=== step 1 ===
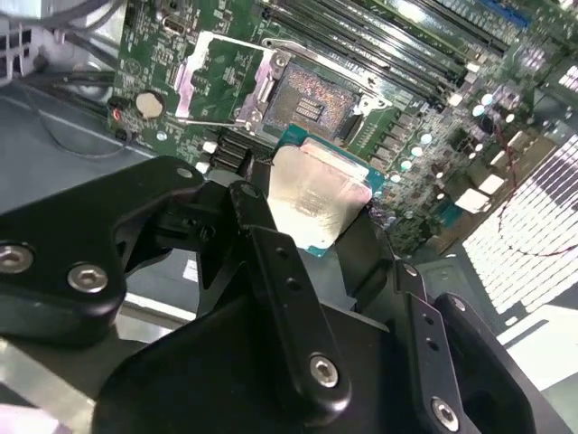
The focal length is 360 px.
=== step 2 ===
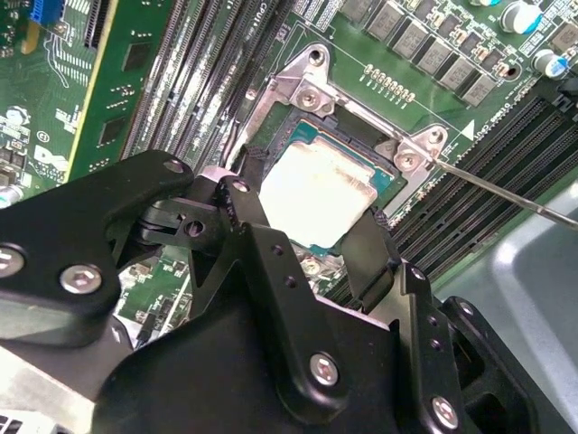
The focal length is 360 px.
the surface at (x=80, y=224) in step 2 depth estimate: 6.9 centimeters
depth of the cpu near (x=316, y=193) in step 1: 14.5 centimeters
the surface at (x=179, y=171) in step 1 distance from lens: 10.2 centimeters
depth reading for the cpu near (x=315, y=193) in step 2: 14.9 centimeters
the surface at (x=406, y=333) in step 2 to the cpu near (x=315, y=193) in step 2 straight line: 7.4 centimeters
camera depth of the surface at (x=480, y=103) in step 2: 13.2 centimeters
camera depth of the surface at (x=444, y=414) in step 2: 6.7 centimeters
